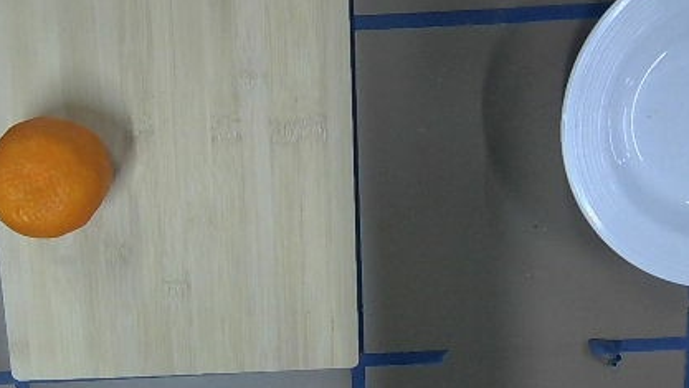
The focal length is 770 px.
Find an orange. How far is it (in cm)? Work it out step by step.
Pixel: (48, 170)
Edges: (49, 118), (49, 236)
Span in pixels = 236 − 118 = 118 px
Real span ≈ 7.1 cm
Depth = focal length × real span / span in pixels = 770 × 7.1 / 118 = 46.3 cm
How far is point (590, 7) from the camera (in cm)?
50.9
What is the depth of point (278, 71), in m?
0.504
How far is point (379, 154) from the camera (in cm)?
52.4
